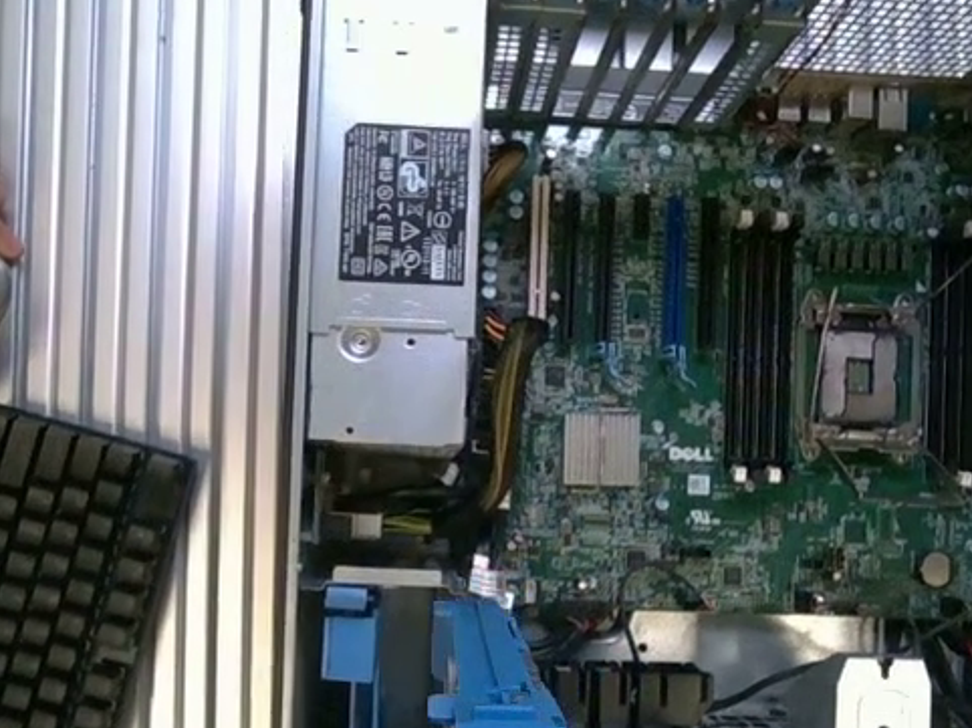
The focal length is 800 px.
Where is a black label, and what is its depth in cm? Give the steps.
Location: (406, 174)
Opposite edges: (401, 284), (408, 128)
Apparent size = √((408 - 401)² + (284 - 128)²) = 156 px
Actual size ≈ 6.3 cm
Depth = focal length × actual size / apparent size = 800 × 6.3 / 156 = 32.3 cm
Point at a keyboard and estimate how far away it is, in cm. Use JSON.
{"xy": [43, 603], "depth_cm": 44.4}
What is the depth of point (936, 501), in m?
0.477
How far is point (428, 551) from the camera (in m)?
0.401
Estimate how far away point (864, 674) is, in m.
0.392
